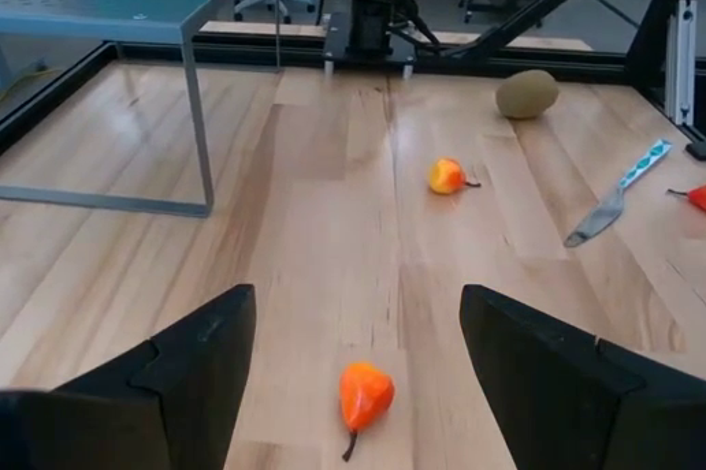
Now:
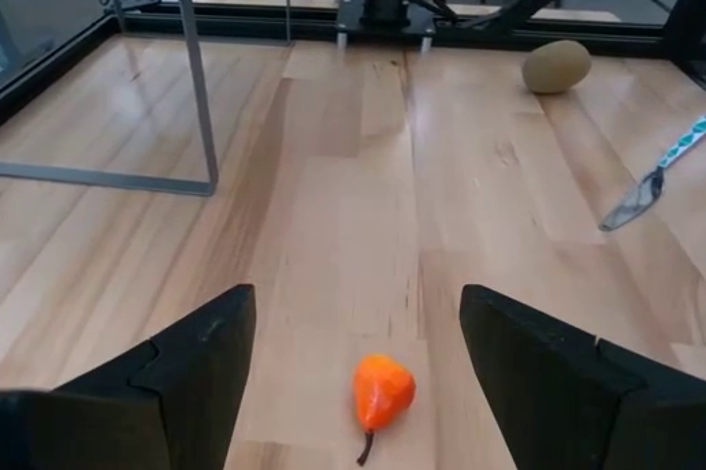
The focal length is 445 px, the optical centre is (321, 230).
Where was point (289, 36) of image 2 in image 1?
[279, 63]
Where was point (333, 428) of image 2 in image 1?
[321, 428]
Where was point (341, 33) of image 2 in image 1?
[328, 61]
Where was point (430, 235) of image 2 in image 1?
[410, 253]
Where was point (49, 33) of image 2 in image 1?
[41, 51]
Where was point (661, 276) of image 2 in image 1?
[618, 288]
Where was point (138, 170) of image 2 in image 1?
[139, 193]
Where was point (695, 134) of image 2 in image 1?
[652, 157]
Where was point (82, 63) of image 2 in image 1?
[82, 89]
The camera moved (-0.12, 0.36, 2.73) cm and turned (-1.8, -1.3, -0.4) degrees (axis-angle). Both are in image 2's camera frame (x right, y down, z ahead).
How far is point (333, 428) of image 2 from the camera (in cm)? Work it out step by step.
In image 1: (321, 428)
Lens distortion: small
With the camera's turn undone = (321, 428) rotated by (1.8, 1.3, 0.4) degrees = (330, 412)
Disparity in y = 412 - 428 = -16 px
Pixels from centre = 412 - 230 = 182 px
Depth = (focal length * move down - pixels from centre * move ahead) / disparity = (445 * 0.36 - 182 * 2.73) / (-16) = (160.2 - 496.86) / (-16) = -336.66 / (-16) = 21.0 cm
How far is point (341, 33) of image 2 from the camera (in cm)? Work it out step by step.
In image 1: (328, 61)
Lens distortion: small
With the camera's turn undone = (328, 61) rotated by (1.8, 1.3, 0.4) degrees = (340, 45)
Disparity in y = 45 - 33 = 12 px
Pixels from centre = 45 - 230 = -185 px
Depth = (focal length * move down - pixels from centre * move ahead) / disparity = (445 * 0.36 - (-185) * 2.73) / 12 = (160.2 - (-505.05)) / 12 = 665.25 / 12 = 55.4 cm
